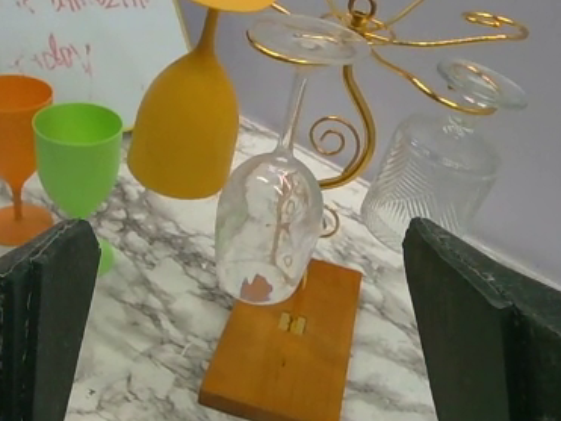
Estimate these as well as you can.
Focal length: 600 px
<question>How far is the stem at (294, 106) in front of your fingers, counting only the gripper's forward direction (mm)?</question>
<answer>~163 mm</answer>
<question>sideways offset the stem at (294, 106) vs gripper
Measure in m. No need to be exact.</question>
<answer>Right by 0.02 m</answer>
